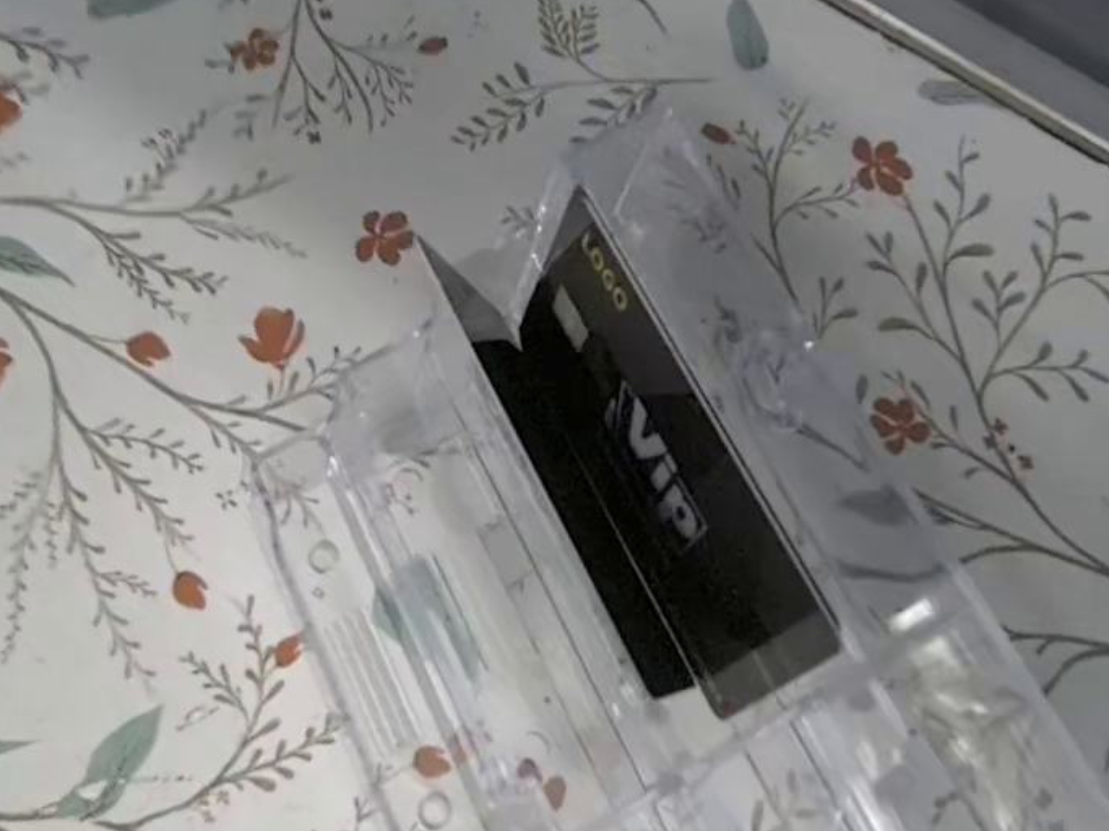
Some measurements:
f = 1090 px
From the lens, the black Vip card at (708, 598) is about 7.6in away.
